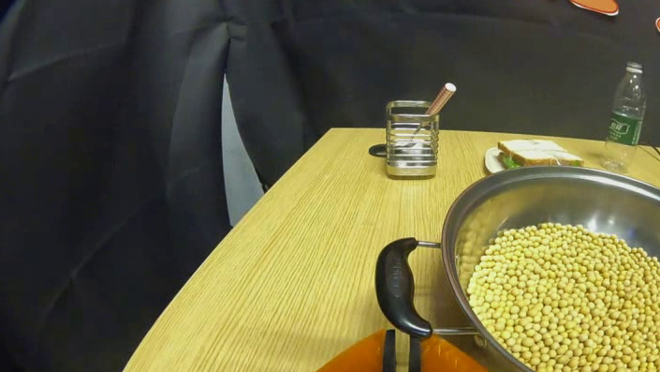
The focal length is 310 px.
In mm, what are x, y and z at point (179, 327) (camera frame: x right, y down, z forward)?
(-130, 125, 194)

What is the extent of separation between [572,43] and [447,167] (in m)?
0.462

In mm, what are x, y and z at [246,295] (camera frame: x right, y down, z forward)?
(-74, 101, 229)

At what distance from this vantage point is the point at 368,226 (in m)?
0.309

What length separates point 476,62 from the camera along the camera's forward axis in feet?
1.771

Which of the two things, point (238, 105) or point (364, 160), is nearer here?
point (364, 160)

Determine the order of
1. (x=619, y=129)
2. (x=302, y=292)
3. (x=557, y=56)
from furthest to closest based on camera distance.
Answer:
(x=557, y=56), (x=619, y=129), (x=302, y=292)

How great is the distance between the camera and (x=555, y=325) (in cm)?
14.1

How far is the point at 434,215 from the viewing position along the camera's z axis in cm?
31.2

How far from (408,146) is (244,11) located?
582mm

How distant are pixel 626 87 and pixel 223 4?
2.854ft

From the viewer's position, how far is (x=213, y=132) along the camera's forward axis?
65.6 cm

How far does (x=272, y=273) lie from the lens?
0.254 meters

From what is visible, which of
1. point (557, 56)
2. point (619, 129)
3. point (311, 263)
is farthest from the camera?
point (557, 56)

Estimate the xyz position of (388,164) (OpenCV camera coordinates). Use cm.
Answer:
(8.0, -3.4, 40.9)

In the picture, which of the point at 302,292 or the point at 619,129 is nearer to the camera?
the point at 302,292

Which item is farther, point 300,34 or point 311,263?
point 300,34

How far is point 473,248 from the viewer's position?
0.712ft

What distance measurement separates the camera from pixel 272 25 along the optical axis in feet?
2.152

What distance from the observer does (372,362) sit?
10.4 centimetres

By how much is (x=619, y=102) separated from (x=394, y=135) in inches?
15.64

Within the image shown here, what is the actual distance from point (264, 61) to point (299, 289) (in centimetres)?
64.7

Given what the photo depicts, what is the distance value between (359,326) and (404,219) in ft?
0.507
